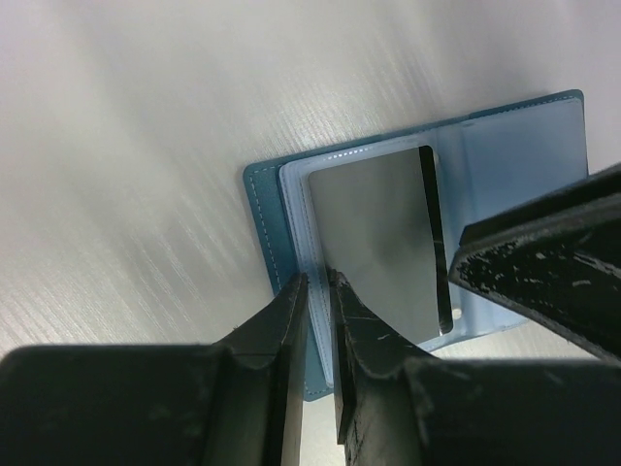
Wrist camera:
Which of point column 45, row 159 and point column 453, row 126 is the camera farther from? point column 453, row 126
Need depth of point column 119, row 200 from the camera. about 13.0 cm
Work out how far point column 258, row 232 is from the camera's viewpoint. about 14.3 cm
Along the viewing direction, how far away is point column 3, row 176? about 12.0 cm
What distance separates point column 561, row 226 from the camera? about 10.1 cm
